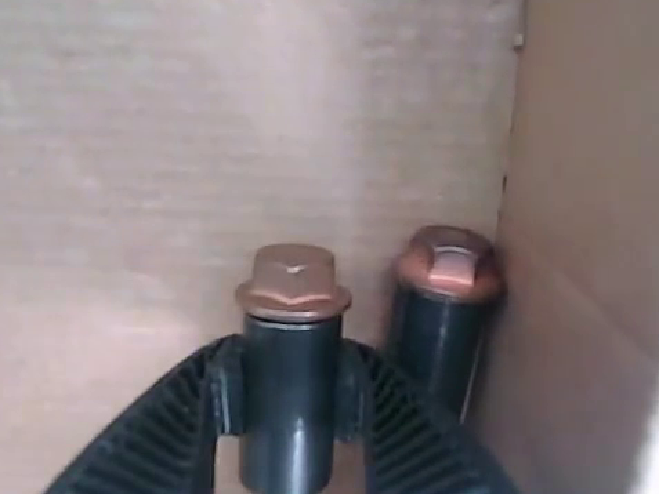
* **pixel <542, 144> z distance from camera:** 4.2 inches
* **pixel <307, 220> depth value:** 5.2 inches
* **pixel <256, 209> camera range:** 5.2 inches
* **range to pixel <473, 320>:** 4.7 inches
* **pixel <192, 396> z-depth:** 4.2 inches
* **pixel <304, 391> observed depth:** 4.5 inches
